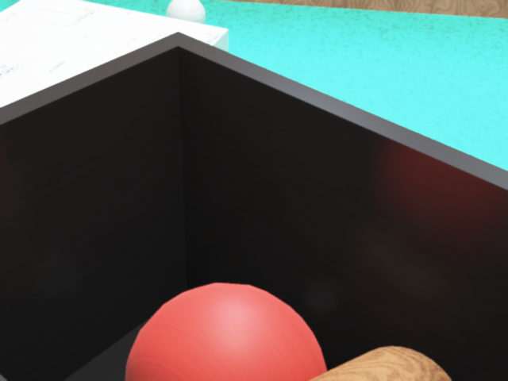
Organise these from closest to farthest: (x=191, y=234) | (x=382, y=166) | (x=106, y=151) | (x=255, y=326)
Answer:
1. (x=255, y=326)
2. (x=382, y=166)
3. (x=106, y=151)
4. (x=191, y=234)

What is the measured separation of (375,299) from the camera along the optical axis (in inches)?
14.08

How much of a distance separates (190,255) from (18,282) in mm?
121

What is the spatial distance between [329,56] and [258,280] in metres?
0.381

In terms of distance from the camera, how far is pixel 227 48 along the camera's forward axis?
661 mm

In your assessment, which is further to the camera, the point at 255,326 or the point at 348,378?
the point at 255,326

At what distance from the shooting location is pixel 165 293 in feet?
1.488

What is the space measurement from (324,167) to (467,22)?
544mm

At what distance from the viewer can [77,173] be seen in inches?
13.95

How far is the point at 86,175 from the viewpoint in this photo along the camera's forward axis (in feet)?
1.181

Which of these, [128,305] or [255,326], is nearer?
[255,326]

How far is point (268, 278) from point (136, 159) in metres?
0.096

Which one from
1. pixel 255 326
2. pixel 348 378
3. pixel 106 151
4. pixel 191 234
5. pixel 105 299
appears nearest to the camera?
pixel 348 378

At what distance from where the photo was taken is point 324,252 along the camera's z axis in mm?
367

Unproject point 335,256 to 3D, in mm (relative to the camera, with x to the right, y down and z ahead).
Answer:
(39, 32, 363)

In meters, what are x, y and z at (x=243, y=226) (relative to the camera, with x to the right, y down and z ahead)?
(-0.006, 0.019, 0.402)

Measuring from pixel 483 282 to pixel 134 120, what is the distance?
0.590 ft

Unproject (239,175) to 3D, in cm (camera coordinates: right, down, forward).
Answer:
(-0.8, -0.8, 38.4)

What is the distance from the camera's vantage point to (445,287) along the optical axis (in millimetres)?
324

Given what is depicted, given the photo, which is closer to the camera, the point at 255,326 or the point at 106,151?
the point at 255,326

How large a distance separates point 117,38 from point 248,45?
169 mm

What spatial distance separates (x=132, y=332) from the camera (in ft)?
1.447

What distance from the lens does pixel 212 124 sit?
0.381m
